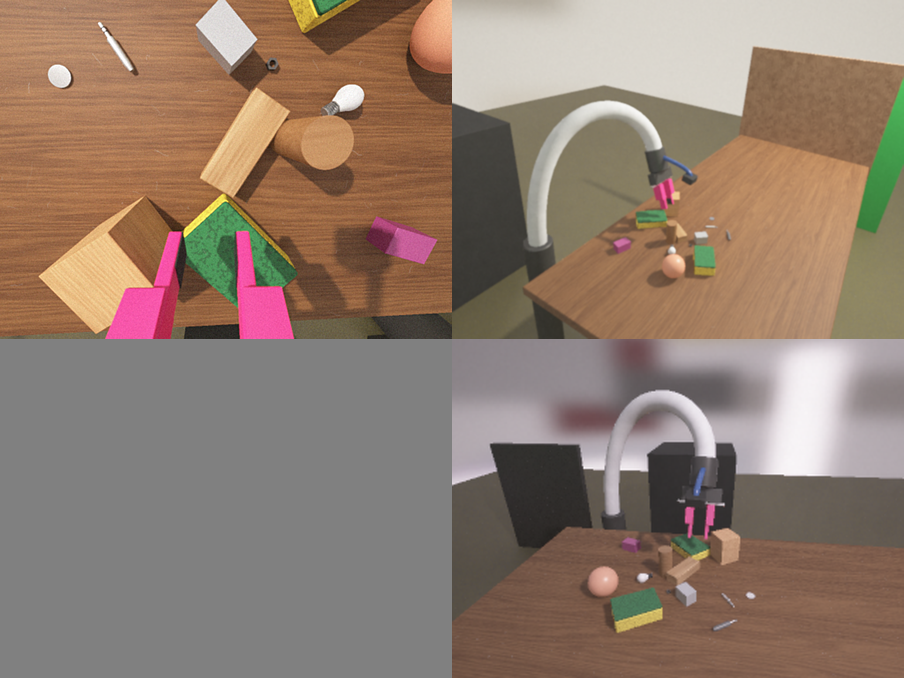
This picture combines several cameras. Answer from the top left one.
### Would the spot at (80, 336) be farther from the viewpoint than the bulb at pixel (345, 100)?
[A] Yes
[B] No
[A]

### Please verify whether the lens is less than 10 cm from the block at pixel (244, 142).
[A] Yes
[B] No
[B]

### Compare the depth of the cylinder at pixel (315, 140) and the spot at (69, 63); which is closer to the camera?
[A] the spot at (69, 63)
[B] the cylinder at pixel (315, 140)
[B]

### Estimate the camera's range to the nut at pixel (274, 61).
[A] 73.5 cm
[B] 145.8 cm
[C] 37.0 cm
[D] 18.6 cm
[D]

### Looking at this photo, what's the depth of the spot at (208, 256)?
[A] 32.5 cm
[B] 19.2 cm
[B]

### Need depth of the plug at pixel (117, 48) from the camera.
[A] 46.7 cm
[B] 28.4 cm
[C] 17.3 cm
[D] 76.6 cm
[C]

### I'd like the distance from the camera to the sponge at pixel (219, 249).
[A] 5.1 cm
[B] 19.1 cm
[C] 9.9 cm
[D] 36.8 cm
[B]

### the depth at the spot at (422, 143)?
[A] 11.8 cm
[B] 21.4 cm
[B]

